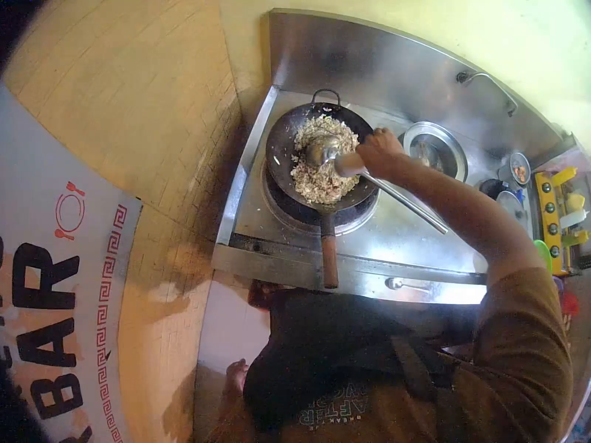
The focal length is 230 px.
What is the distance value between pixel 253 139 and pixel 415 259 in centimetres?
68.7

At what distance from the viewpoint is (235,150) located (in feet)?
3.88

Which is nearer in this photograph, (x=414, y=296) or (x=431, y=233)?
(x=414, y=296)

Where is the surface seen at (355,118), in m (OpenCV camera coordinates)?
(0.191, -0.339, 0.674)

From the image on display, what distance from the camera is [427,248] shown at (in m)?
0.69

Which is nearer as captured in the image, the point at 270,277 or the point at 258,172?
the point at 270,277

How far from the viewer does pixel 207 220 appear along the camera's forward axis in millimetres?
1069

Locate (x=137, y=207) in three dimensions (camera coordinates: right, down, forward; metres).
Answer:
(-0.467, -0.038, 0.552)

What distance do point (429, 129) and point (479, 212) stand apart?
1.981 ft

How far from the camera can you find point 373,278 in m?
0.63

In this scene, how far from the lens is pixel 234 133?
1126 mm

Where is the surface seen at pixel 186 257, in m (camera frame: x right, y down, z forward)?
(-0.478, 0.156, 0.909)

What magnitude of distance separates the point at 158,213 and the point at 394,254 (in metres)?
0.79

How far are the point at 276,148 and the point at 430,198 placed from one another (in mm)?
475

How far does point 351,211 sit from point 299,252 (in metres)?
0.20

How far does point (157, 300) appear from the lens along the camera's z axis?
27.50 inches

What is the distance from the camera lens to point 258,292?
39.37 inches

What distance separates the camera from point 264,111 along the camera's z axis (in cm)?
78.2

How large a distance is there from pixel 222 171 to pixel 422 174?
102.1 centimetres

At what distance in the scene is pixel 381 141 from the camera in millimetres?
383
